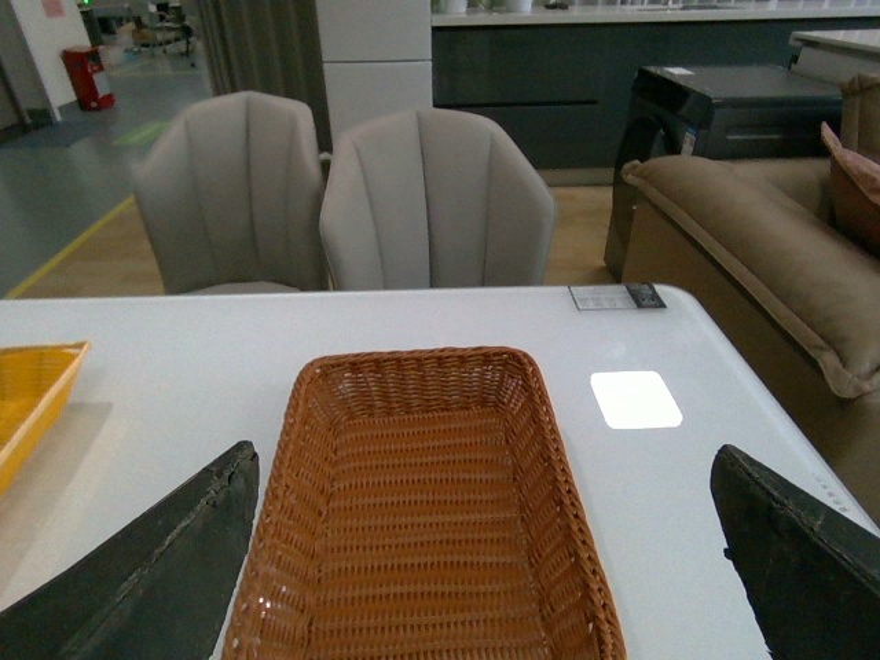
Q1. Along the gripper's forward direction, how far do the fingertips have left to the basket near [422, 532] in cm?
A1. 24.1 cm

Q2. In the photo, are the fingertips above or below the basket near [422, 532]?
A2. above

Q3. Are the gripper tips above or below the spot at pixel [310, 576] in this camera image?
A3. above

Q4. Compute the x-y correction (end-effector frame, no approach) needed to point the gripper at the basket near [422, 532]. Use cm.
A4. 2.3 cm to the left, 30.6 cm down

